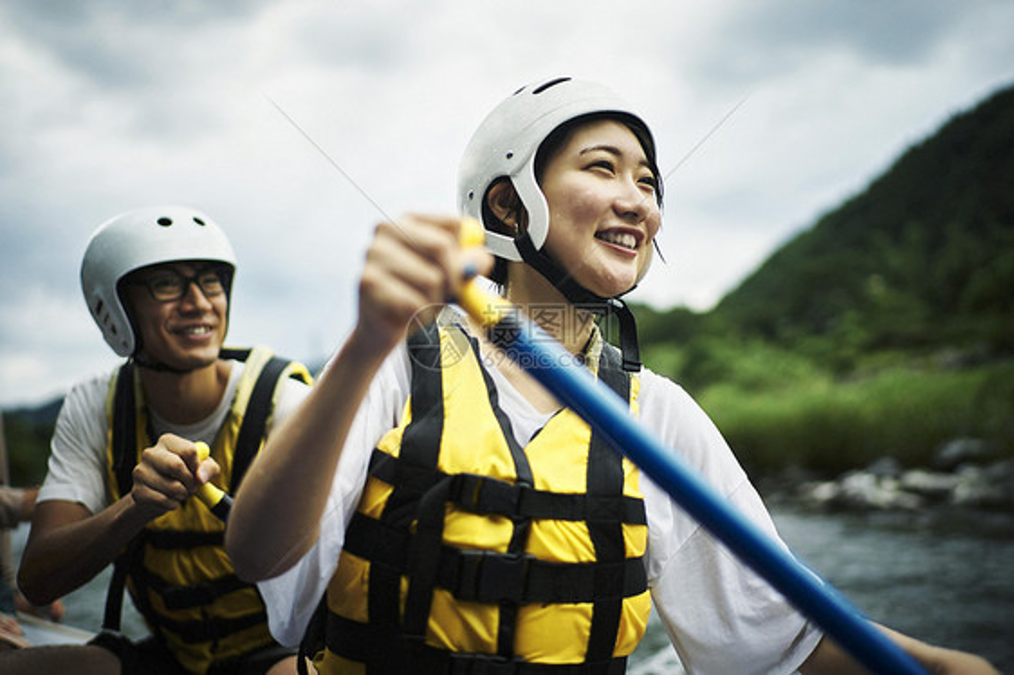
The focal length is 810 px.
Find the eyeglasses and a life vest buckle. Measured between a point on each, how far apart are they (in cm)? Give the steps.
Eyeglasses: at (183, 282), depth ~ 129.4 cm
Life vest buckle: at (493, 576), depth ~ 76.8 cm
Offset across the image ~ 59.5 cm
Depth offset = 129.4 - 76.8 = 52.6 cm
Distance = sqrt(offset across the image**2 + depth offset**2) = sqrt(59.5**2 + 52.6**2) = 79.4 cm
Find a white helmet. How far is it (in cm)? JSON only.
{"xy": [522, 147], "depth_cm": 94.1}
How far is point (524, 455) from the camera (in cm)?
82.1
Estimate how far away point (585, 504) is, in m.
0.82
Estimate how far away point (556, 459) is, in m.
0.83
